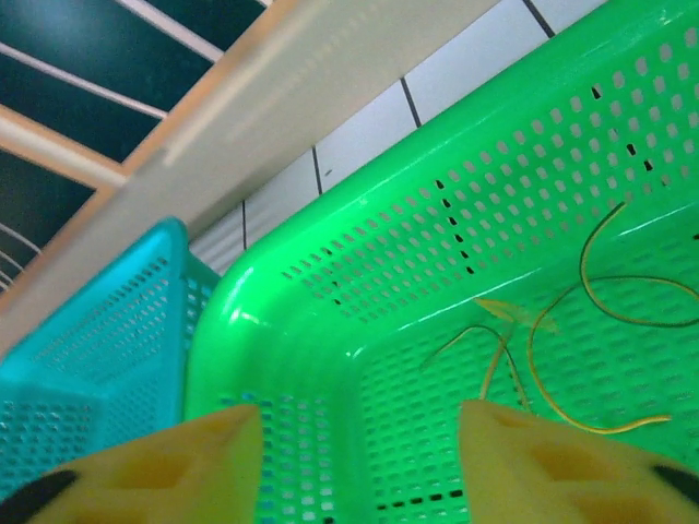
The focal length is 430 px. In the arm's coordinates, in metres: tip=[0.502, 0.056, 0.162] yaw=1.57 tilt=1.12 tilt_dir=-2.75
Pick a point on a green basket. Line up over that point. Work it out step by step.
Green basket: at (329, 329)
Spot straight below the gripper: (559, 464)
Error right in the picture ≈ -0.106 m
Error up in the picture ≈ 0.081 m
Picture right, in the arm's axes = (cos(yaw), sin(yaw)) = (cos(1.57), sin(1.57)) = (0.001, 1.000)
Picture up, in the arm's axes = (-sin(yaw), cos(yaw)) = (-1.000, 0.001)
Move = error right × picture right + error up × picture up = -0.106 × (0.001, 1.000) + 0.081 × (-1.000, 0.001) = (-0.081, -0.106) m
Goal = tip + move = (0.502, 0.056) + (-0.081, -0.106) = (0.421, -0.050) m
Distance to move = √((-0.081)² + (-0.106)²) = 0.133 m
Lined up already (within 0.02 m)? 0.133 ≥ 0.02, so no
